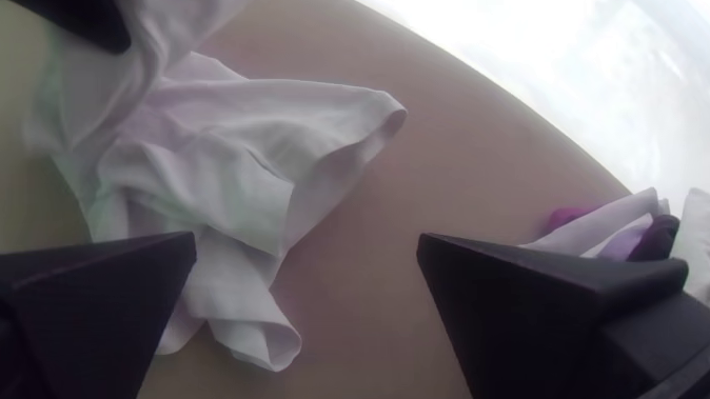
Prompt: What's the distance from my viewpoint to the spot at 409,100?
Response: 35.9 centimetres

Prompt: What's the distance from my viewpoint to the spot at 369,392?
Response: 25.3 centimetres

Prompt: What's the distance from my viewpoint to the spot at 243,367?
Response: 24.4 centimetres

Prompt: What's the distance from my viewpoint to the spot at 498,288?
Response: 7.1 centimetres

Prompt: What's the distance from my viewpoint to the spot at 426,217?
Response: 31.5 centimetres

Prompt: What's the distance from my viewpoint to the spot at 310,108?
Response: 28.8 centimetres

